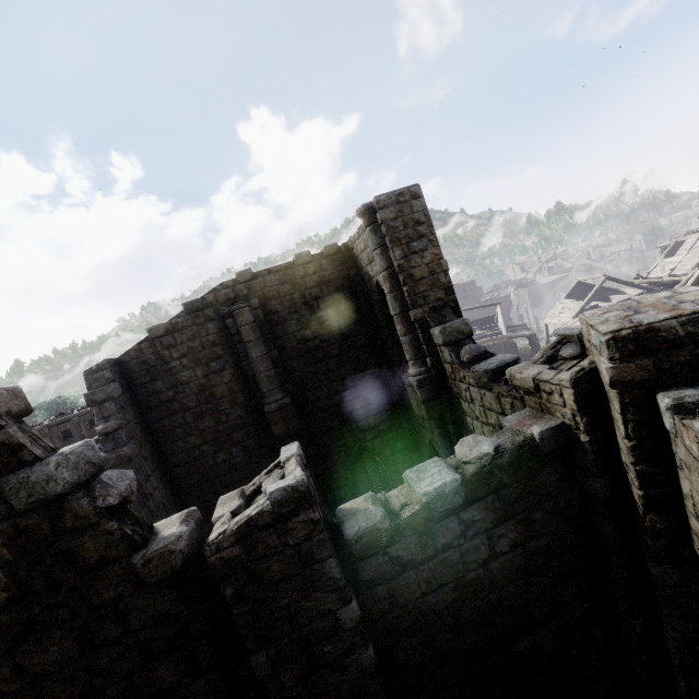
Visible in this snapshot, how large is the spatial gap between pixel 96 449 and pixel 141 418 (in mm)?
9081

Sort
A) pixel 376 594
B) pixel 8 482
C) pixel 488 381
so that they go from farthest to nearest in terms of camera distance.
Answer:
pixel 488 381
pixel 376 594
pixel 8 482

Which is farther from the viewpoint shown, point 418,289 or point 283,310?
point 283,310

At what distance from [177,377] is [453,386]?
9.77m

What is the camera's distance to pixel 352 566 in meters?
4.66

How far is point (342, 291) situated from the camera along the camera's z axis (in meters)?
13.8

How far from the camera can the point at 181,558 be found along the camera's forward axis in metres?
4.21

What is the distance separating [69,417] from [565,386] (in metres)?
40.1

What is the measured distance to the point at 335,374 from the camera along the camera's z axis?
14008 mm

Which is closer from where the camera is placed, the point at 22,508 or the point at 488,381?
the point at 22,508

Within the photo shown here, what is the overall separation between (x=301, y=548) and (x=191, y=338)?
34.5 ft

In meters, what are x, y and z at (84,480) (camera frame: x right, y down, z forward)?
(-3.12, 1.54, 4.12)

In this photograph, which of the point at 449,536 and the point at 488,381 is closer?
the point at 449,536

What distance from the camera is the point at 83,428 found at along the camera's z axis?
3272cm

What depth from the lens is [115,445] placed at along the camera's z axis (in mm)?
10891

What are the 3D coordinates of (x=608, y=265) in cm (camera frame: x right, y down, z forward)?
(5316, -1712, 7162)

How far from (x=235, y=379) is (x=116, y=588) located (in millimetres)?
9430

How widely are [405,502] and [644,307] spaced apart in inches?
159

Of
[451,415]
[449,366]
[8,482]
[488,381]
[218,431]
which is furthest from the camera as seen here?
[218,431]

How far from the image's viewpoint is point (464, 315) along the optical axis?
59.2 meters

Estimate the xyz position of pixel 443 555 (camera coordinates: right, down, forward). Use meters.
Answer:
(1.33, 2.90, 4.93)

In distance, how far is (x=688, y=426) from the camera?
339 cm

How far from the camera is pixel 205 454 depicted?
13.2m
